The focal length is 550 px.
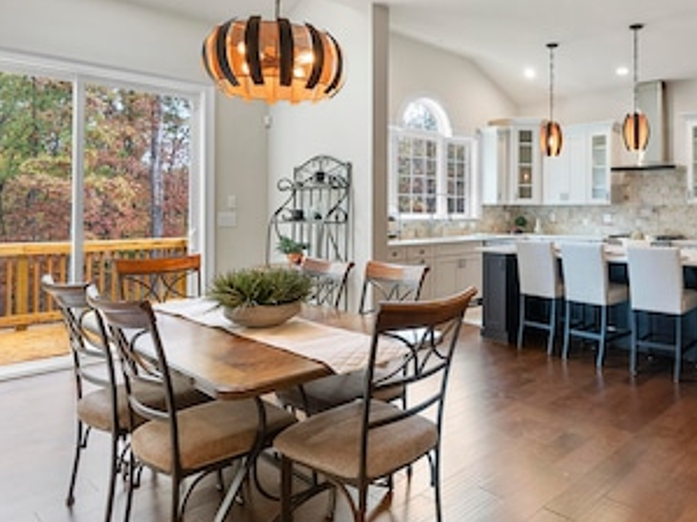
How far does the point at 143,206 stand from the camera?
547cm

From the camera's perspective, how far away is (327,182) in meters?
5.16

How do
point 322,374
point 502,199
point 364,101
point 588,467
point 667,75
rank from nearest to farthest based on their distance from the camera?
point 322,374, point 588,467, point 364,101, point 667,75, point 502,199

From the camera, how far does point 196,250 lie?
5.66 metres

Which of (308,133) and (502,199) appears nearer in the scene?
(308,133)

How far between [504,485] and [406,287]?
120cm

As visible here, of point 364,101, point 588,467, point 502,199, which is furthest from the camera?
point 502,199

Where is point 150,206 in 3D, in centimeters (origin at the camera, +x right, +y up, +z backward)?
(-162, 53, -550)

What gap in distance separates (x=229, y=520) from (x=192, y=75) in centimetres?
403

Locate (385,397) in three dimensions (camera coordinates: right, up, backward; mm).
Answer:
(211, -617, -2654)

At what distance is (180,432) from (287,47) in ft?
5.07

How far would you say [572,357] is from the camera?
442 centimetres

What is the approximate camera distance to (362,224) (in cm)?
482

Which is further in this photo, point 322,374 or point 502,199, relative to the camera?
point 502,199

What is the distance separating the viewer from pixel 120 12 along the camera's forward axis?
5.09 m

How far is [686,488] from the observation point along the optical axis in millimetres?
2294

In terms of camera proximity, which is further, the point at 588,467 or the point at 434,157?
the point at 434,157

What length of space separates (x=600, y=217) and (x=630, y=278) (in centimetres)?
343

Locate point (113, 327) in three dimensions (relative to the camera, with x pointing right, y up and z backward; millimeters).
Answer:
(-778, -215, -2302)

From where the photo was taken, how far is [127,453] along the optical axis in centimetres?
301

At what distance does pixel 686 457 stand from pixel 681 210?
175 inches

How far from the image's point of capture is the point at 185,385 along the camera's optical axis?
2882mm

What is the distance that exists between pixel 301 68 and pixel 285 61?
0.08m
